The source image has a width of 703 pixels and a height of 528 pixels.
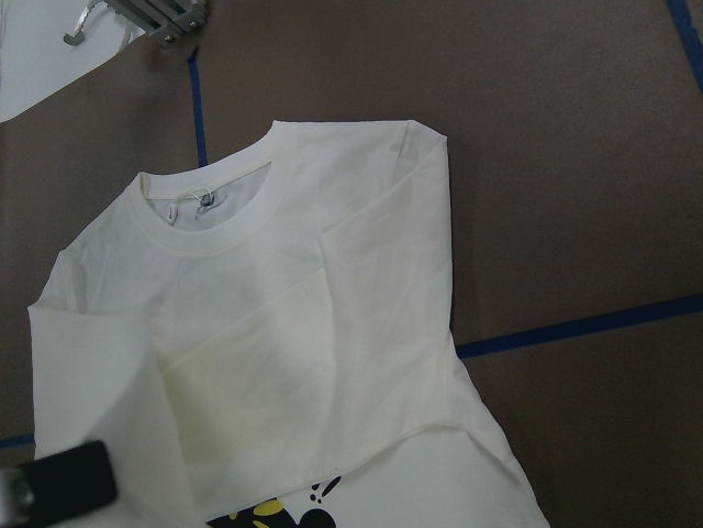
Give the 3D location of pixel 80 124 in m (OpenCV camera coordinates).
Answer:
(-0.315, -0.159, 0.588)

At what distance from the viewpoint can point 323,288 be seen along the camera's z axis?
1.351 ft

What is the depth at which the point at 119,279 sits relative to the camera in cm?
51.5

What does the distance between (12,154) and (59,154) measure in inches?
3.74

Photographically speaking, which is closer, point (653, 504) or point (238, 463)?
point (653, 504)

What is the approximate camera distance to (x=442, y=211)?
14.74 inches

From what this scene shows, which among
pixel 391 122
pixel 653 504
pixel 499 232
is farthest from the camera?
pixel 391 122

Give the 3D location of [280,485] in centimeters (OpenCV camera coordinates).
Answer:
(-5.6, 17.3, 39.4)

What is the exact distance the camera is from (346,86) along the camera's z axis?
0.44 meters

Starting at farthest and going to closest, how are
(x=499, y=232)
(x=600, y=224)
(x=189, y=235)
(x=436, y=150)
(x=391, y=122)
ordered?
1. (x=189, y=235)
2. (x=391, y=122)
3. (x=436, y=150)
4. (x=499, y=232)
5. (x=600, y=224)

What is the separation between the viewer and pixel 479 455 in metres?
0.33

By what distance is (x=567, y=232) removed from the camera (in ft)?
1.11

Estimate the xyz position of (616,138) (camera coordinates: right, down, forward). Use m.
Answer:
(0.175, -0.082, 0.336)

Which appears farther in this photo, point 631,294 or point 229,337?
point 229,337

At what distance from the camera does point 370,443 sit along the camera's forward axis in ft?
1.19

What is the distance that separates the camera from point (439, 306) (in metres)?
0.36

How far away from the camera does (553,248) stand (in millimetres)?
341

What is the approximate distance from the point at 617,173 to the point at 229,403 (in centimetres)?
34.4

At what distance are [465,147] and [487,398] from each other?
0.18m

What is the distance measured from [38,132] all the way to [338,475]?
0.55 metres

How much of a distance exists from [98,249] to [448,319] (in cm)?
38.5

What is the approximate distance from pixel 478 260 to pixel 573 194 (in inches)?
3.02
